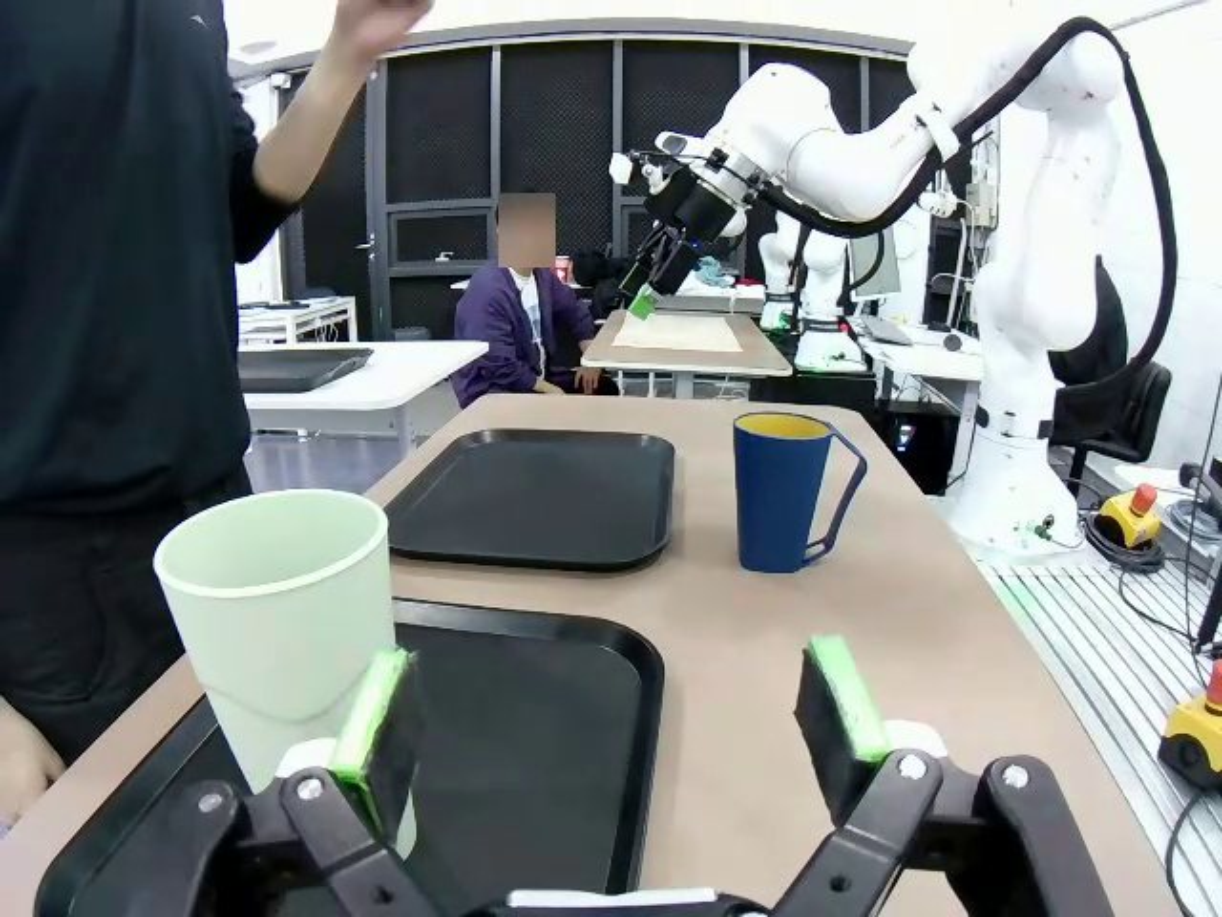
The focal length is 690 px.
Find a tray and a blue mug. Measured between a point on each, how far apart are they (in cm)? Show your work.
Tray: at (510, 497), depth ≈ 67.9 cm
Blue mug: at (783, 449), depth ≈ 49.1 cm
Offset across the image ≈ 22.7 cm
Depth offset = 67.9 - 49.1 = 18.8 cm
Straight-line distance = √(offset across the image² + depth offset²) = √(22.7² + 18.8²) = 29.5 cm
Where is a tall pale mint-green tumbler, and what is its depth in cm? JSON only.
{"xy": [281, 602], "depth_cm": 19.6}
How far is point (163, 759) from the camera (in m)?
0.300
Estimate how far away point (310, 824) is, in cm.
8.3
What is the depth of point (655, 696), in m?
0.375
